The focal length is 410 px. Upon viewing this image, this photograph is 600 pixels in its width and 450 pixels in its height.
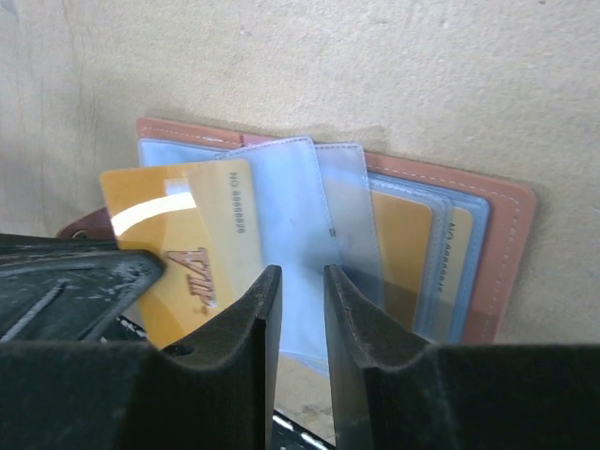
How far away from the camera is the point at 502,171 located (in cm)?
11.5

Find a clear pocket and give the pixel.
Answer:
(295,206)

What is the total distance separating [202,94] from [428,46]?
90 millimetres

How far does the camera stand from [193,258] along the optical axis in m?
0.163

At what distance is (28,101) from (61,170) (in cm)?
4.1

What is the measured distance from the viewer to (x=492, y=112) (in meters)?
0.110

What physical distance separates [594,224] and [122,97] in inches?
7.45

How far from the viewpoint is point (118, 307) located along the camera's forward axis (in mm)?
159

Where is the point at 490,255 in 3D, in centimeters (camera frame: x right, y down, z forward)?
(5.7, 0.9, 12.1)

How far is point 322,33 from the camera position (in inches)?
5.02

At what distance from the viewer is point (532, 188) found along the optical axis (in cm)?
11.2

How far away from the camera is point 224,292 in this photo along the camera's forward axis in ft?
0.561

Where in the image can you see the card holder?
[503,202]

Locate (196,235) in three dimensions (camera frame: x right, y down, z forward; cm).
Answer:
(-4.1, 0.4, 16.1)

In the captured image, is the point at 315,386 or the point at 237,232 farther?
the point at 315,386

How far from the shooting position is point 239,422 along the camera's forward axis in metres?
0.066

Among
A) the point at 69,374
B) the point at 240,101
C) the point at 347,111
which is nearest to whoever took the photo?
the point at 69,374

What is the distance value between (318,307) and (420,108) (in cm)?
8.6

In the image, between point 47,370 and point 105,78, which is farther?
point 105,78
